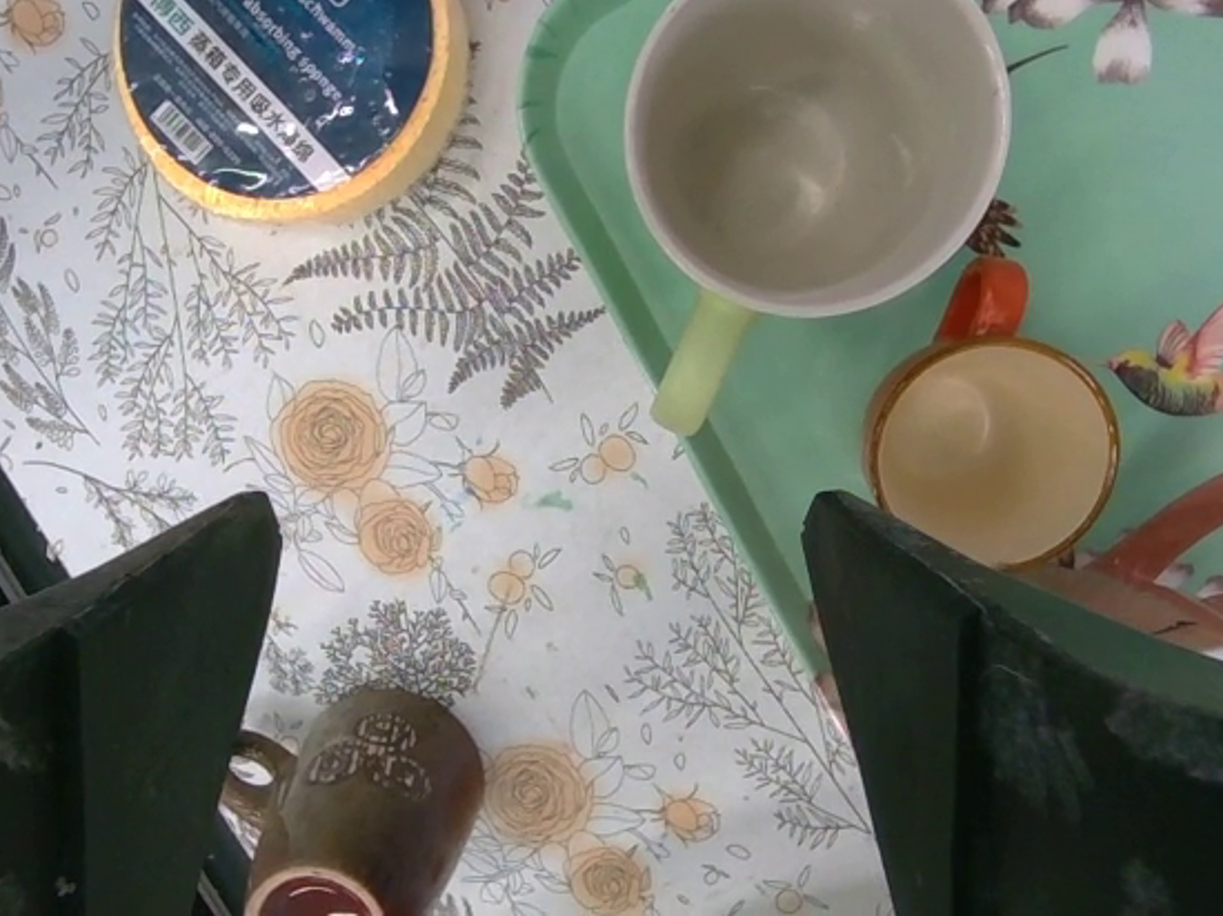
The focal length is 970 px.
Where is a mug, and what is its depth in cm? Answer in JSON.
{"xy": [990, 425], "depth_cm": 26.8}
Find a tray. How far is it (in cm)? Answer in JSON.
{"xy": [1219, 172], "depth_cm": 29.2}
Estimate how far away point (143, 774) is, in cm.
10.1
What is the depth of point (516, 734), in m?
0.34
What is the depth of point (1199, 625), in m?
0.22
